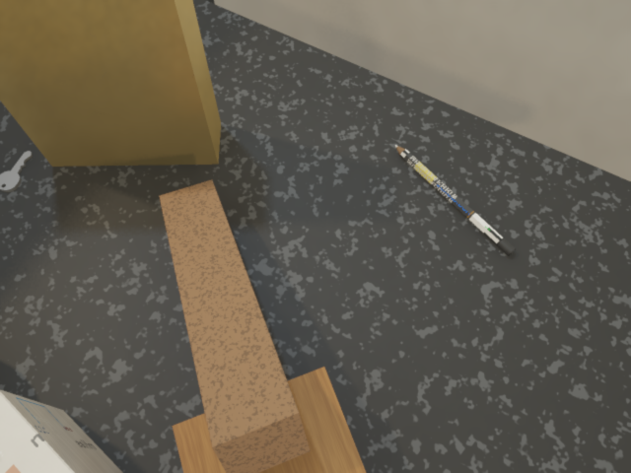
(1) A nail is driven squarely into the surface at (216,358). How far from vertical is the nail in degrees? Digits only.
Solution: 24
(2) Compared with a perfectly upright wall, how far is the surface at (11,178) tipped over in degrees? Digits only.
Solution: 90
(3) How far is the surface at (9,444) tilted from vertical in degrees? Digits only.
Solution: 90
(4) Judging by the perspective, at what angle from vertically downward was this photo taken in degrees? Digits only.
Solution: 27
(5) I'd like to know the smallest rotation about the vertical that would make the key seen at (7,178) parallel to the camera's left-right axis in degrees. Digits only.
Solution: 71
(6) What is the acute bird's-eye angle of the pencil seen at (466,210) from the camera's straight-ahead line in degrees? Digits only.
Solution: 42
